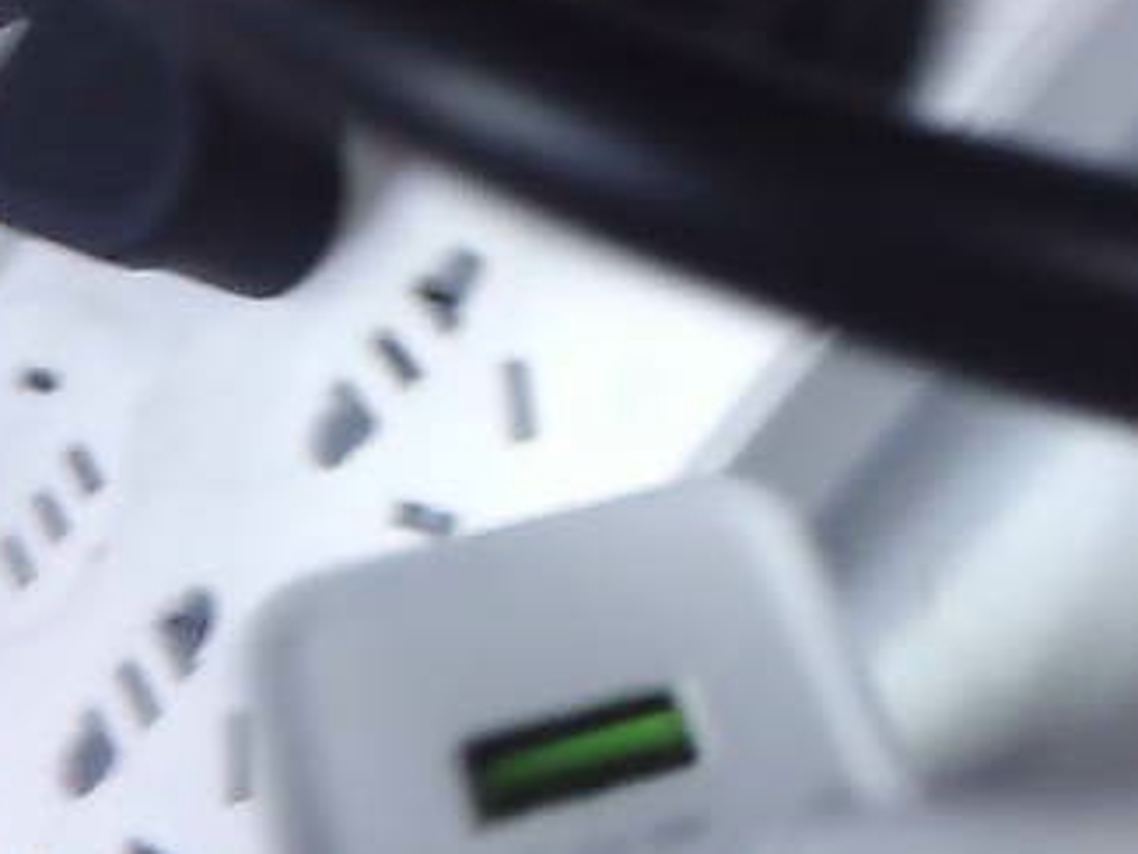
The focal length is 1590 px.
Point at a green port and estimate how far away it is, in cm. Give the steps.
Position in the image: (583, 754)
Opposite edges: (471, 784), (684, 724)
Apparent size = √((684 − 471)² + (784 − 724)²) = 221 px
Actual size ≈ 1.2 cm
Depth = focal length × actual size / apparent size = 1590 × 1.2 / 221 = 8.6 cm
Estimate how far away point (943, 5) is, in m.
0.123
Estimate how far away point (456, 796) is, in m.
0.085
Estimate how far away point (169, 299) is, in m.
0.168
